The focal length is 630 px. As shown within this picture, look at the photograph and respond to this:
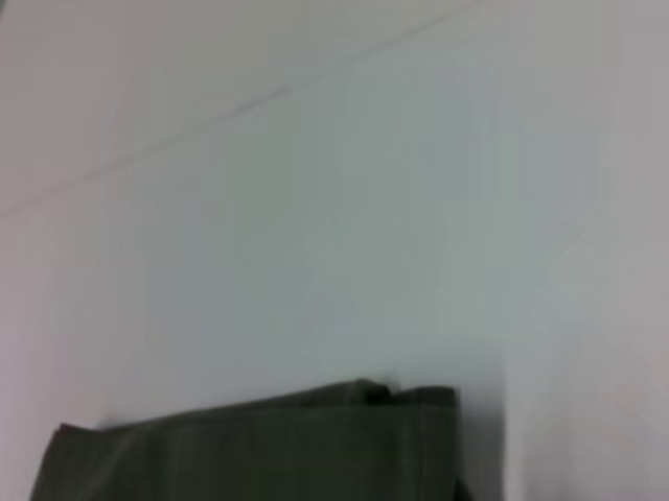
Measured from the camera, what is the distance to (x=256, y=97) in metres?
0.438

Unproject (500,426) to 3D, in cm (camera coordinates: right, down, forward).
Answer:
(5.8, 6.3, 23.1)

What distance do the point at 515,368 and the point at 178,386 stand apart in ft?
0.662

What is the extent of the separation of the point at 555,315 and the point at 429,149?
0.371ft

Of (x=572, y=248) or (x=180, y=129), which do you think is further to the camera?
(x=180, y=129)

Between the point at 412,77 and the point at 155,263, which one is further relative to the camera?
the point at 155,263

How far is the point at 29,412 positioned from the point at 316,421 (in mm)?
295

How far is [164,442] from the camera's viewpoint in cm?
29.3

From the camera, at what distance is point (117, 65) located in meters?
0.620

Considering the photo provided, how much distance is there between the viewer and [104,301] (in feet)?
1.491

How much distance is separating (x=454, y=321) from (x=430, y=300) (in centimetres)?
1.7

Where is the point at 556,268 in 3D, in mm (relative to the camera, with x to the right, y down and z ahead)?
(82, 6, 242)

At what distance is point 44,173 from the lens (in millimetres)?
624

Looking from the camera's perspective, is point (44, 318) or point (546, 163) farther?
point (44, 318)

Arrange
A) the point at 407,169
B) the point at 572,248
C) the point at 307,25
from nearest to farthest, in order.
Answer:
the point at 572,248 < the point at 407,169 < the point at 307,25

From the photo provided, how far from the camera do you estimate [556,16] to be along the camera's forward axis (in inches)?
11.60

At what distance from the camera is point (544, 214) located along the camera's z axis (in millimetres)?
256

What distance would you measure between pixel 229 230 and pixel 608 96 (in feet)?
0.748

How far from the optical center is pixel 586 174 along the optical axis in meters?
0.251

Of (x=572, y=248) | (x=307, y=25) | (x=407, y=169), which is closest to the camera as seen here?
(x=572, y=248)

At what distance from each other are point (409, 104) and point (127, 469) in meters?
0.229

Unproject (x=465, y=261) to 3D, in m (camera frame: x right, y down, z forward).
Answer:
(0.053, 0.004, 0.270)

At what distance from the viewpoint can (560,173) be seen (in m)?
0.259
